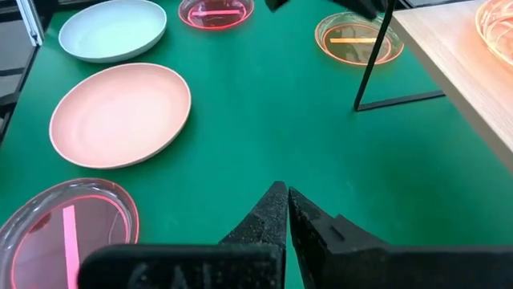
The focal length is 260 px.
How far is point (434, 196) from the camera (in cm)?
30.9
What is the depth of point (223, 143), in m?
0.356
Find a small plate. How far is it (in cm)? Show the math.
Location: (205, 14)
Opposite edges: (179, 14), (249, 14)
Size in the image = 249 - 179 = 70 px
True size ≈ 14.0 cm
Distance from the camera = focal length × true size / size in the image = 260 × 14.0 / 70 = 52.0 cm
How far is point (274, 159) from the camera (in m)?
0.341
